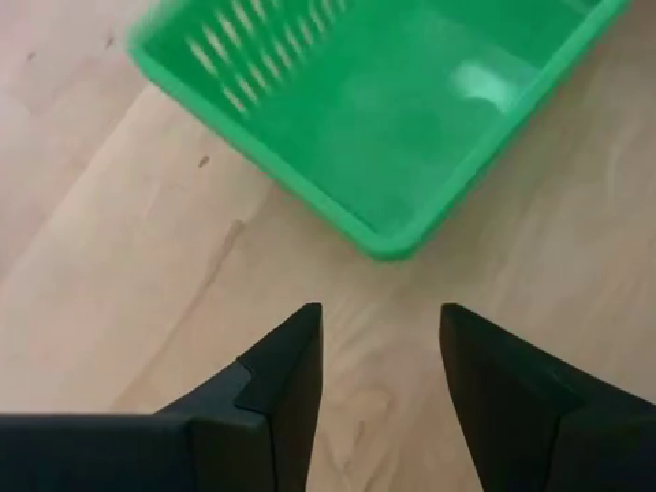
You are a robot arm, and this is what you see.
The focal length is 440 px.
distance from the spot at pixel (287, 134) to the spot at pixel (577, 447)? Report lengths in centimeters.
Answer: 16.3 centimetres
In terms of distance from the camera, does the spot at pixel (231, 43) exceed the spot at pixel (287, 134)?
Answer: No
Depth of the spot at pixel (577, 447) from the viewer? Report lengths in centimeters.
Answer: 5.3 centimetres
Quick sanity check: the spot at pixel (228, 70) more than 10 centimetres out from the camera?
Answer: Yes
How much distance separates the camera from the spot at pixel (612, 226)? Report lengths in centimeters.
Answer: 15.9 centimetres
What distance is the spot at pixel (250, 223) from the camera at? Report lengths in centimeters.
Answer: 18.4 centimetres
